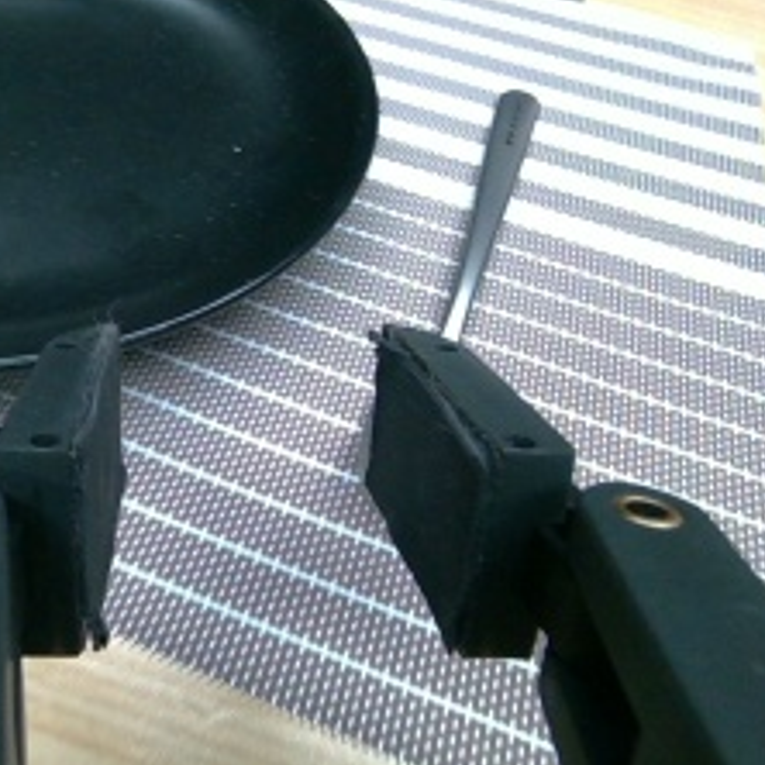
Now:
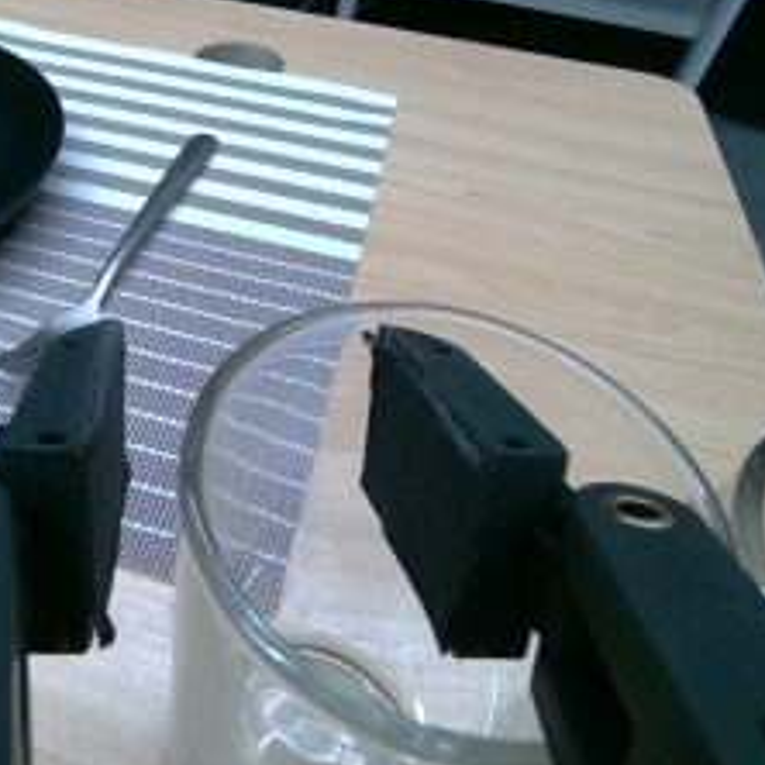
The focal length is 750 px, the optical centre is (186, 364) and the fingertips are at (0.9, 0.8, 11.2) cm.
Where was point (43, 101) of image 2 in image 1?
[321, 24]
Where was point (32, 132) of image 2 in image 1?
[316, 77]
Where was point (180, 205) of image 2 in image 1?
[515, 199]
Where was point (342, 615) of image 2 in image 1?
out of view
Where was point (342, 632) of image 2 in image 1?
out of view
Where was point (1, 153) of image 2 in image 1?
[269, 104]
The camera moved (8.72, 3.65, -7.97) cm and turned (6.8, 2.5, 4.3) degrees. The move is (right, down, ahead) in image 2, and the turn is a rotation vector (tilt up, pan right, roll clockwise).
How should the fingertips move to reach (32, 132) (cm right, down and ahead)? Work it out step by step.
Same point in image 1: (316, 77)
Lens distortion: small
Without the rotation = (316, 77) rotated by (-6.8, -2.5, -4.3) degrees = (261, 169)
Parallax in x = 261 - 32 = 229 px
Pixels from centre = 261 - 186 = 75 px
Depth = (focal length * move right - pixels from centre * move ahead) / parallax = (750 * 8.72 - 75 * (-7.97)) / 229 = (6540 - (-597.75)) / 229 = 7137.75 / 229 = 31.2 cm
Right of the camera = (x - centre x) * depth / focal length = (32 - 186) * 31.2 / 750 = -6.4 cm
Down from the camera = (y - centre y) * depth / focal length = (132 - 364) * 31.2 / 750 = -9.7 cm
Offset = (right, down, depth) - fingertips = (-6.4, -9.7, 31.2) - (0.9, 0.8, 11.2) = (-7.3, -10.5, 20.0) cm
Between the fingers? no
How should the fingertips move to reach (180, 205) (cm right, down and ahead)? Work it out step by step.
Same point in image 1: (515, 199)
Lens distortion: small
Without the rotation = (515, 199) rotated by (-6.8, -2.5, -4.3) degrees = (461, 270)
Parallax in x = 461 - 180 = 281 px
Pixels from centre = 461 - 186 = 275 px
Depth = (focal length * move right - pixels from centre * move ahead) / parallax = (750 * 8.72 - 275 * (-7.97)) / 281 = (6540 - (-2191.75)) / 281 = 8731.75 / 281 = 31.1 cm
Right of the camera = (x - centre x) * depth / focal length = (180 - 186) * 31.1 / 750 = -0.2 cm
Down from the camera = (y - centre y) * depth / focal length = (205 - 364) * 31.1 / 750 = -6.6 cm
Offset = (right, down, depth) - fingertips = (-0.2, -6.6, 31.1) - (0.9, 0.8, 11.2) = (-1.1, -7.4, 19.9) cm
Between the fingers? no
